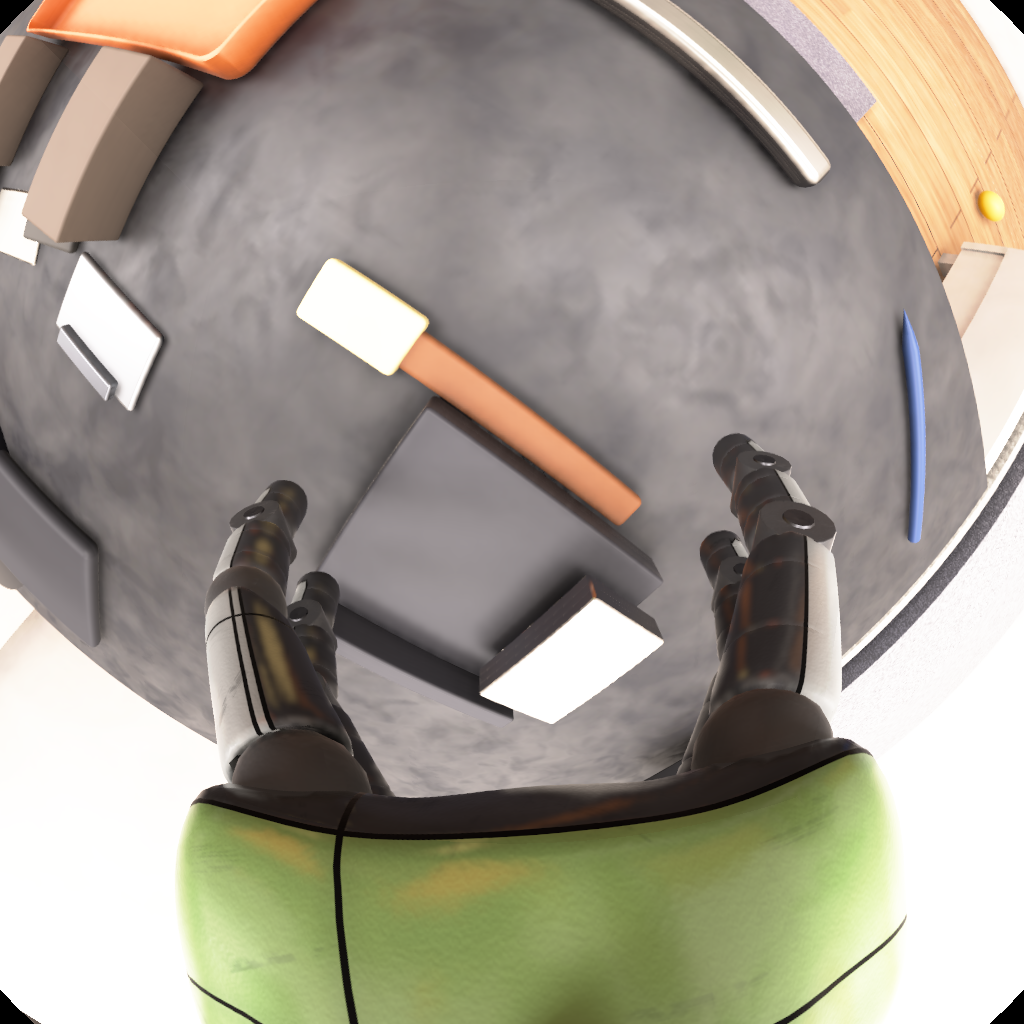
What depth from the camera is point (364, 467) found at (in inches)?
7.31

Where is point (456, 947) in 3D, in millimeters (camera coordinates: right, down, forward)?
(-4, 29, 17)

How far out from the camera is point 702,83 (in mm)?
100

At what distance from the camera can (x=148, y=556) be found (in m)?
0.204

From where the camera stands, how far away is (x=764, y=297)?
0.500ft

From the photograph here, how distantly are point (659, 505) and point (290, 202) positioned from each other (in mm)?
222

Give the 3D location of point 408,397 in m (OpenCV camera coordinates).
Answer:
(-0.044, -0.049, 0.171)

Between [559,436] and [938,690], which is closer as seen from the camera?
[559,436]

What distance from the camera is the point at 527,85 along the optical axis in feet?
0.351

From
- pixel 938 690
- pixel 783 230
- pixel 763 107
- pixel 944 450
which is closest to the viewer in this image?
pixel 763 107

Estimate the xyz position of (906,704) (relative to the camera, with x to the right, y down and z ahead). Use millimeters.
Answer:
(1135, 554, 742)

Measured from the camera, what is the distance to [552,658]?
0.596ft

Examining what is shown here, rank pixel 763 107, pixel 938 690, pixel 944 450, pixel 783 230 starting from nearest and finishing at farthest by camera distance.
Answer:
pixel 763 107, pixel 783 230, pixel 944 450, pixel 938 690

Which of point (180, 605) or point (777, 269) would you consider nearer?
point (777, 269)

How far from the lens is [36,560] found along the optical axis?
18.1 cm

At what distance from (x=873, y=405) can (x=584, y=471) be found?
18.5cm

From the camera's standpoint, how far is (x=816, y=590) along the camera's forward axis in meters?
0.054

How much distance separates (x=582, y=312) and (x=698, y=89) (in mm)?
127

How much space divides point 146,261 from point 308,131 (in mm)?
101

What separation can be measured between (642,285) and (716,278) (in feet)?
0.118

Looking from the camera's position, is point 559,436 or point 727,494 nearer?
point 559,436

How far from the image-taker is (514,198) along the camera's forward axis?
13.3cm

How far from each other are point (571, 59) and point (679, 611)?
0.963 ft
